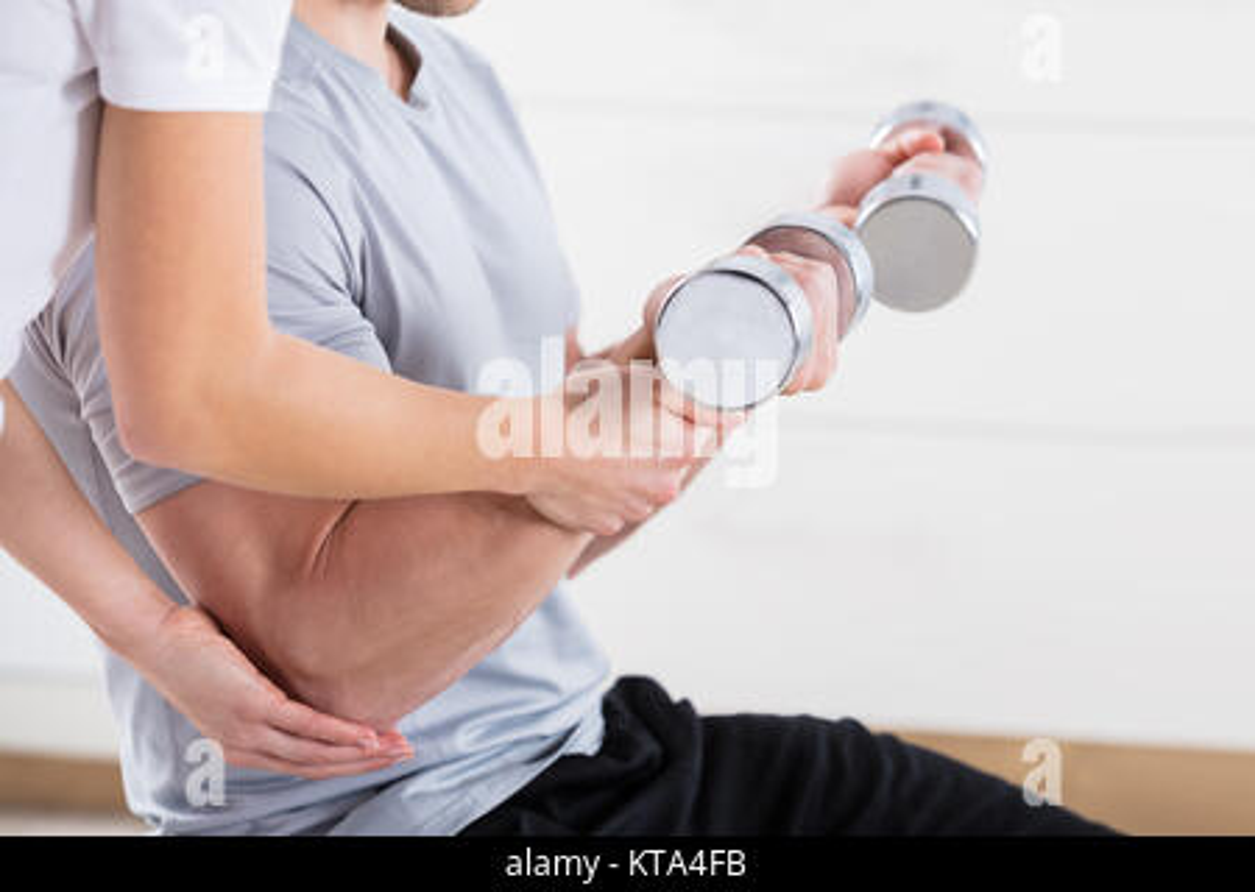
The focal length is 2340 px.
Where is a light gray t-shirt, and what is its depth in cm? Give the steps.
Location: (411, 308)
Opposite edges: (338, 832), (400, 12)
Apparent size = √((400 − 338)² + (832 − 12)²) = 822 px
Actual size ≈ 53.3 cm
Distance = focal length × actual size / apparent size = 2340 × 53.3 / 822 = 151.7 cm
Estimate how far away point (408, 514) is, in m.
1.368
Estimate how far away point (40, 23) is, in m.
1.191
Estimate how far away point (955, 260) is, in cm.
156.4
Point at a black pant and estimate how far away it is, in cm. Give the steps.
Location: (754, 779)
Opposite edges: (481, 818), (1100, 829)
Apparent size = √((1100 − 481)² + (829 − 818)²) = 619 px
Actual size ≈ 44.1 cm
Distance = focal length × actual size / apparent size = 2340 × 44.1 / 619 = 166.7 cm
